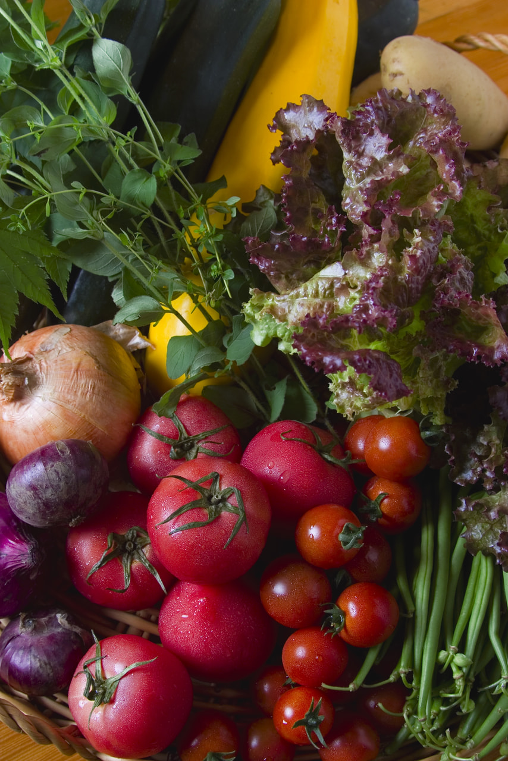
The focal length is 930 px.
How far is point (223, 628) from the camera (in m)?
0.466
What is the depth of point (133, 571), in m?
0.490
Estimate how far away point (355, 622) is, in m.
0.444
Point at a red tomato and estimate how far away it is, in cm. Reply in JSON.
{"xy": [209, 519], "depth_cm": 44.9}
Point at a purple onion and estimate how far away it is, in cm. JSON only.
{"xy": [57, 483], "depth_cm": 47.6}
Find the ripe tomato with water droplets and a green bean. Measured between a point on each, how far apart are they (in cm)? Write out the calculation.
Ripe tomato with water droplets: at (298, 467), depth: about 48.8 cm
Green bean: at (438, 597), depth: about 46.0 cm
Offset across the image: about 9.2 cm
Depth offset = 48.8 - 46.0 = 2.8 cm
Total distance = sqrt(offset across the image^2 + depth offset^2) = sqrt(9.2^2 + 2.8^2) = 9.6 cm
